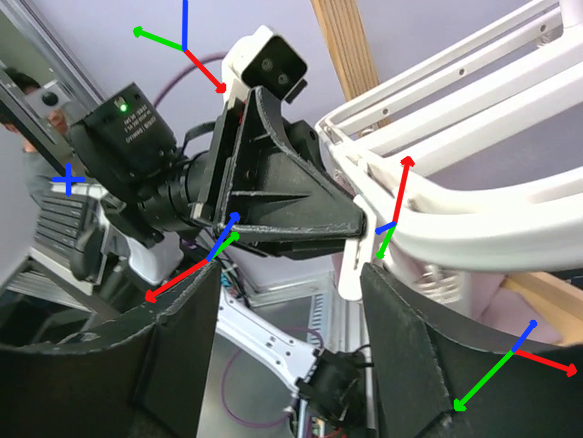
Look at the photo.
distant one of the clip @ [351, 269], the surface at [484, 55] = the surface at [484, 55]
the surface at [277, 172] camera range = 0.21 m
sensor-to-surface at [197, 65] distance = 0.55 m
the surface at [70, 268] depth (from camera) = 0.60 m
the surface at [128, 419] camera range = 0.07 m
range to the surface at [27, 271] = 2.01 m
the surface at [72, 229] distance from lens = 0.68 m
